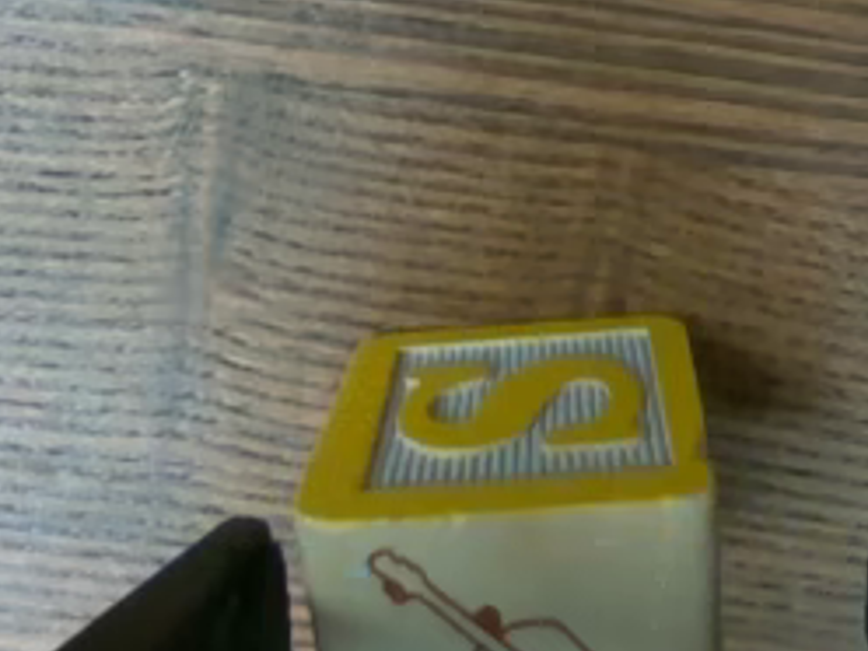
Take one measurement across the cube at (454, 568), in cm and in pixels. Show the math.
True size ≈ 2.8 cm
Edges: (307, 575), (716, 557)
Size in pixels = √((716 − 307)² + (575 − 557)²) = 409 px
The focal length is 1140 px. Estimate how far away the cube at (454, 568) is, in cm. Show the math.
Distance from the camera = focal length × true size / size in pixels = 1140 × 2.8 / 409 = 7.8 cm
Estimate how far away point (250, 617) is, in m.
0.085
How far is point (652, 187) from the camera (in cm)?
10.3
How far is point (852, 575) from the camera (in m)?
0.115
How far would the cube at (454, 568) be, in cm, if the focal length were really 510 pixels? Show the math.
Distance from the camera = focal length × true size / size in pixels = 510 × 2.8 / 409 = 3.5 cm
